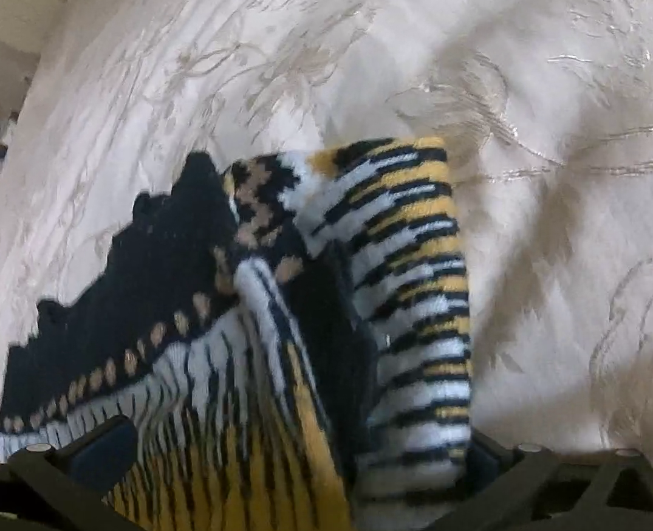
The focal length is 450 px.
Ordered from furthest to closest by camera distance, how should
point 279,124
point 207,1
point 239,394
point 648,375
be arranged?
point 207,1, point 279,124, point 239,394, point 648,375

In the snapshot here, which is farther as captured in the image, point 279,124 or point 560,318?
point 279,124

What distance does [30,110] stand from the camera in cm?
85.7

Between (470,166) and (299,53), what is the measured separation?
110mm

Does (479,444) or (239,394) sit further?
(239,394)

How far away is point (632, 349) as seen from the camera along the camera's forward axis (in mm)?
76

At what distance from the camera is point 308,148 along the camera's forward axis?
17.5 centimetres

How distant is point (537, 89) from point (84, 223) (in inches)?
12.55

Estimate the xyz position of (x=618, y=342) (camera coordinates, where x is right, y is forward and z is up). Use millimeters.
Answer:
(60, 79, -14)

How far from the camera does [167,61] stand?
30.1 centimetres

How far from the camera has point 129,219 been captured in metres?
0.254

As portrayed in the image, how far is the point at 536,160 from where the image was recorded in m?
0.111

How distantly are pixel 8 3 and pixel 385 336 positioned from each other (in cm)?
161.2

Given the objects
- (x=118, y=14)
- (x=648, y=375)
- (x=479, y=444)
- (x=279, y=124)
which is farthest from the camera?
(x=118, y=14)

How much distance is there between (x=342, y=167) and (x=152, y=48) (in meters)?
0.294

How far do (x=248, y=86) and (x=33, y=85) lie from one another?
44.33 inches

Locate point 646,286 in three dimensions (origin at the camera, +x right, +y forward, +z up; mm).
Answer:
(66, 78, -2)

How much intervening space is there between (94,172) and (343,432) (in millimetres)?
314

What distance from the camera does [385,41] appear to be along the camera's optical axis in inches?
6.35

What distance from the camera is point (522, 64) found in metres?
0.118

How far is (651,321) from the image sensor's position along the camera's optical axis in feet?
0.245

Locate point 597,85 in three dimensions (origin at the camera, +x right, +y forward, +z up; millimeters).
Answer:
(73, 100, 50)

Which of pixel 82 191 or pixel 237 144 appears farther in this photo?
pixel 82 191
